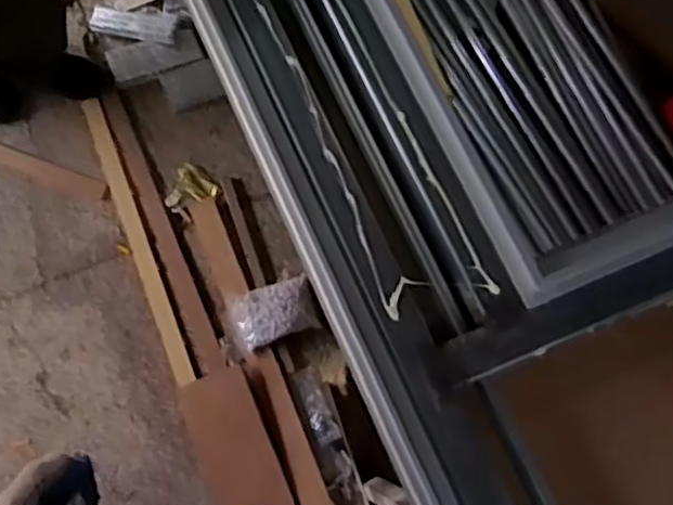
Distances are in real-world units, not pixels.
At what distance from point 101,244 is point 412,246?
111.4 cm

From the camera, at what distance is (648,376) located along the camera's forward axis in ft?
2.361

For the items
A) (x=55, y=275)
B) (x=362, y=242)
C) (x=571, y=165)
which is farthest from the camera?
(x=55, y=275)

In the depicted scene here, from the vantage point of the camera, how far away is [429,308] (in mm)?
670

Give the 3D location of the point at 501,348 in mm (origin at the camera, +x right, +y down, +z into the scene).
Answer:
(143, 84, 628)

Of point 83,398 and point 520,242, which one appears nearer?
point 520,242

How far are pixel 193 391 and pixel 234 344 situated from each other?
0.140m

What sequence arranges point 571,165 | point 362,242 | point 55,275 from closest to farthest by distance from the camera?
1. point 362,242
2. point 571,165
3. point 55,275

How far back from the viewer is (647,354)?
72.6cm

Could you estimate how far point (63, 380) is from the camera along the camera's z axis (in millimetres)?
1504

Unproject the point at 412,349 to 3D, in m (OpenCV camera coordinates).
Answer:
(0.065, 0.085, 0.621)

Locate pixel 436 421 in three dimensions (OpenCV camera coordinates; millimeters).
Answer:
(84, 144, 607)

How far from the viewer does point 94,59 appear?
1714 millimetres

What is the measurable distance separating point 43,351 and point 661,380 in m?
1.261

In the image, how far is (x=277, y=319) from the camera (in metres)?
1.535

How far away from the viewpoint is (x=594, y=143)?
146.2 centimetres

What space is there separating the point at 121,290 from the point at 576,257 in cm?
114.8

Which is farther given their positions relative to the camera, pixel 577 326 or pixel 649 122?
pixel 649 122

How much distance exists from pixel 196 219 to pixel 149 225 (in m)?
0.118

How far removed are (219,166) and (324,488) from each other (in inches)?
30.78

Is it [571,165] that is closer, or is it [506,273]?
[506,273]

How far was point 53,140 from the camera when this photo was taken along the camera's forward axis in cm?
164.8

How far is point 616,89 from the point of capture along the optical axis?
153.1 cm
